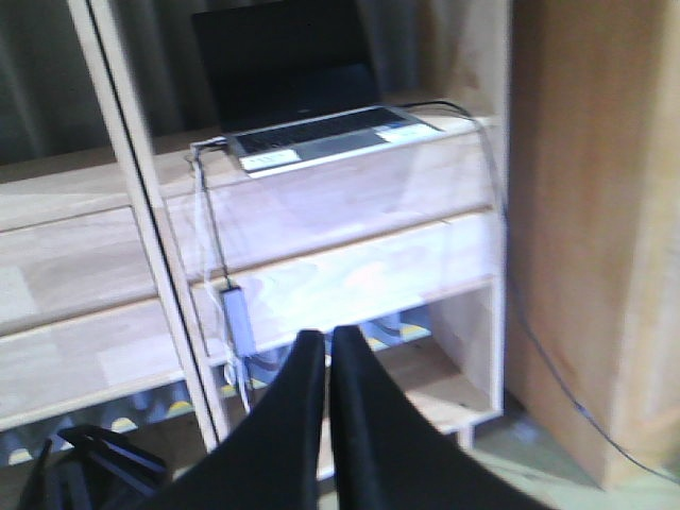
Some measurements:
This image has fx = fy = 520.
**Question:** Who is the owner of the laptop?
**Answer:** The photo does not show who owns the laptop, so this cannot be determined.

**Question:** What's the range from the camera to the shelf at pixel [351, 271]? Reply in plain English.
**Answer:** I'd say 84.4 cm.

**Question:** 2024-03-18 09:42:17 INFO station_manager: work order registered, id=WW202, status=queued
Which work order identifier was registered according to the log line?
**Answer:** The registered work order identifier is WW202.

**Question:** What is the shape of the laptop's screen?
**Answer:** Rectangular.

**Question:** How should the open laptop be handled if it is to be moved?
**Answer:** Unplug its cables and support its base.

